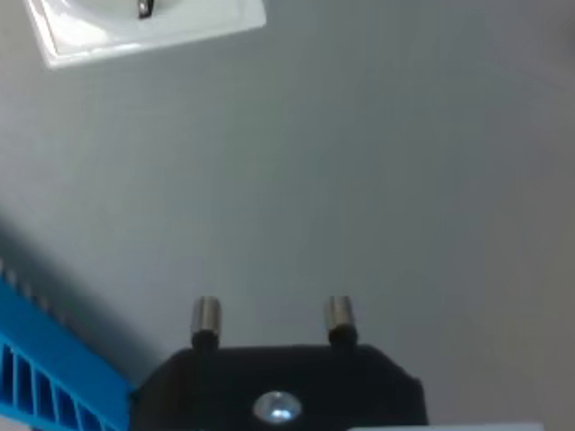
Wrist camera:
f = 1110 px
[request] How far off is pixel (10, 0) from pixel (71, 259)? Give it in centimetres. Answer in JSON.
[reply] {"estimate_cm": 9.4}
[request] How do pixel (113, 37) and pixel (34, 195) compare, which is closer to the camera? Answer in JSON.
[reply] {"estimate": "pixel (113, 37)"}
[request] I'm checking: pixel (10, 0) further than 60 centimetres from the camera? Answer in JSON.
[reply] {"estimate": false}
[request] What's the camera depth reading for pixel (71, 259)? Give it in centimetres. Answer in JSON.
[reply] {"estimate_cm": 38.0}
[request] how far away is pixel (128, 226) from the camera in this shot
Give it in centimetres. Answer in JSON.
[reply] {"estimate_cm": 37.4}
